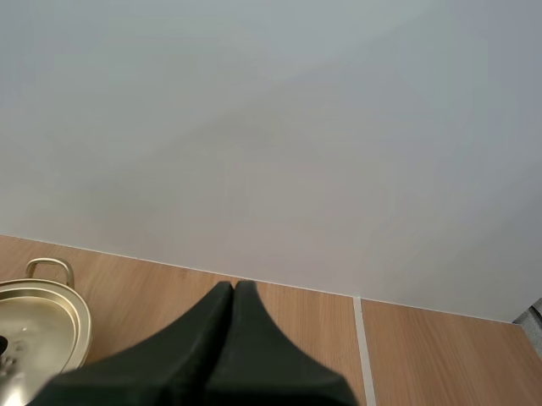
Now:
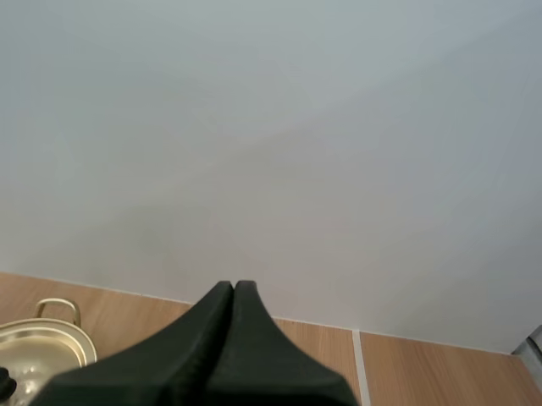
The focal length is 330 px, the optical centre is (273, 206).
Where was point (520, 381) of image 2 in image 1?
[520, 349]
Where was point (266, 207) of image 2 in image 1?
[267, 166]
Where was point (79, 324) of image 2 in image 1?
[72, 285]
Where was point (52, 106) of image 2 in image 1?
[33, 49]
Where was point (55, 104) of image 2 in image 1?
[36, 46]
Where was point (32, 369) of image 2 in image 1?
[24, 328]
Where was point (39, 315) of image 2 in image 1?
[30, 274]
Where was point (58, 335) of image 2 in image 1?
[50, 295]
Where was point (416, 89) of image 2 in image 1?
[437, 31]
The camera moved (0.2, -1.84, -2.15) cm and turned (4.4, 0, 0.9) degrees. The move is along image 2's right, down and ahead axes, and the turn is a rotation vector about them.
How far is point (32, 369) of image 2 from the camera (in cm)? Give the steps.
In image 1: (24, 328)
Lens distortion: small
Corrected for the turn = (24, 328) rotated by (-4.4, 0, -0.9) degrees = (18, 362)
Disparity in x = 18 - 32 = -14 px
Pixels from centre = 18 - 273 = -255 px
Depth = (focal length · move right - pixels from centre · move ahead) / disparity = (330 · 0.2 - (-255) · (-2.15)) / (-14) = (66 - 548.25) / (-14) = -482.25 / (-14) = 34.4 cm
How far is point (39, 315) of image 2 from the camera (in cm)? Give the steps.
In image 1: (30, 274)
Lens distortion: small
Corrected for the turn = (30, 274) rotated by (-4.4, 0, -0.9) degrees = (27, 305)
Disparity in x = 27 - 39 = -12 px
Pixels from centre = 27 - 273 = -246 px
Depth = (focal length · move right - pixels from centre · move ahead) / disparity = (330 · 0.2 - (-246) · (-2.15)) / (-12) = (66 - 528.9) / (-12) = -462.9 / (-12) = 38.6 cm
